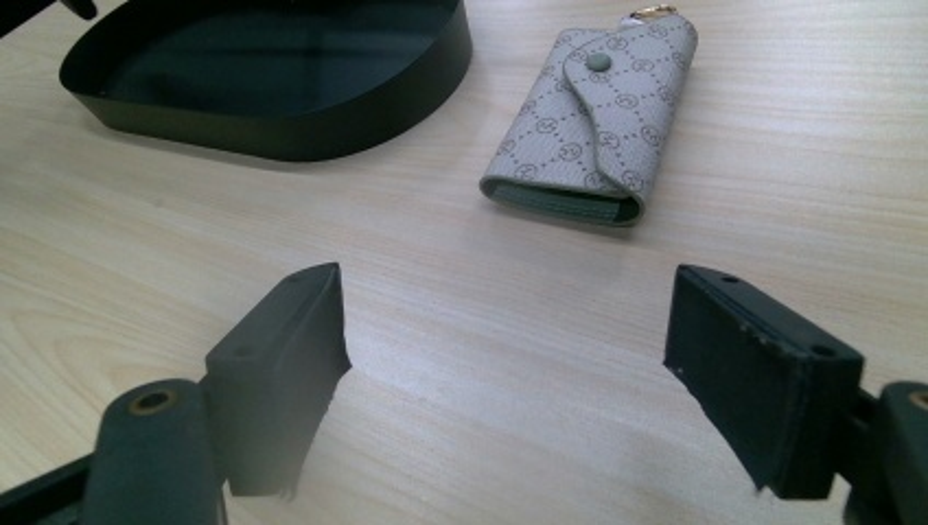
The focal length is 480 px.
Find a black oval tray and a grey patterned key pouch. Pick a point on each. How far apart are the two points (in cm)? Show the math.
Black oval tray: pixel (274, 79), depth ≈ 29.9 cm
Grey patterned key pouch: pixel (572, 169), depth ≈ 17.6 cm
Difference in the image plane ≈ 17.8 cm
Depth difference = 29.9 - 17.6 = 12.3 cm
Straight-line distance = √(difference in the image plane² + depth difference²) = √(17.8² + 12.3²) = 21.6 cm
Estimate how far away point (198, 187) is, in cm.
25.5
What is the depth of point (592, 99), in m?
0.183
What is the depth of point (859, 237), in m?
0.158
